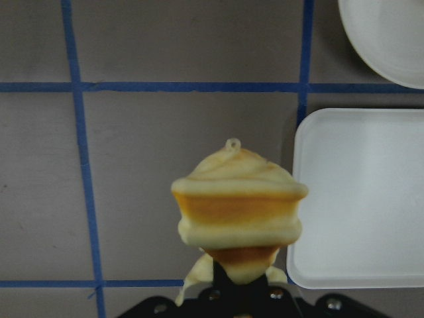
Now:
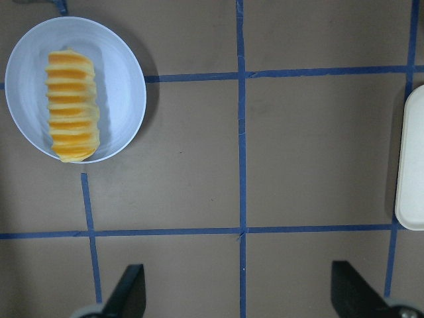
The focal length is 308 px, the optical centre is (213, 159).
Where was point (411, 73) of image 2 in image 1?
[304, 93]
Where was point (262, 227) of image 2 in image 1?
[122, 280]
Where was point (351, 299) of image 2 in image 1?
on the gripper
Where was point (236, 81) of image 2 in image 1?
[70, 94]
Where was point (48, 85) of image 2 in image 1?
out of view
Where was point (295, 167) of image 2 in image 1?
[158, 208]
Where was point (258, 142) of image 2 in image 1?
[107, 176]
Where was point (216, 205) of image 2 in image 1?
[60, 253]
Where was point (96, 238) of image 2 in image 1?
out of view
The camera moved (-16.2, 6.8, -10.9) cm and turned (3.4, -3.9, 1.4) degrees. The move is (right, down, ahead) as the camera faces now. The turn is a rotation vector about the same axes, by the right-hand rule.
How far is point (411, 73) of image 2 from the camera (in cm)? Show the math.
In image 1: (304, 93)
Lens distortion: small
Corrected for the turn = (304, 93) rotated by (-3.4, 3.9, -1.4) degrees = (325, 108)
Parallax in x = 325 - 411 = -86 px
Pixels from centre = 325 - 213 = 112 px
Depth = (focal length × move right - pixels from centre × move ahead) / parallax = (308 × (-16.2) - 112 × (-10.9)) / (-86) = (-4989.6 - (-1220.8)) / (-86) = -3768.8 / (-86) = 43.8 cm
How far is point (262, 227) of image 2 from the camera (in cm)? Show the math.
In image 1: (122, 280)
Lens distortion: small
Corrected for the turn = (122, 280) rotated by (-3.4, 3.9, -1.4) degrees = (146, 301)
Parallax in x = 146 - 262 = -116 px
Pixels from centre = 146 - 213 = -67 px
Depth = (focal length × move right - pixels from centre × move ahead) / parallax = (308 × (-16.2) - (-67) × (-10.9)) / (-116) = (-4989.6 - 730.3) / (-116) = -5719.9 / (-116) = 49.3 cm
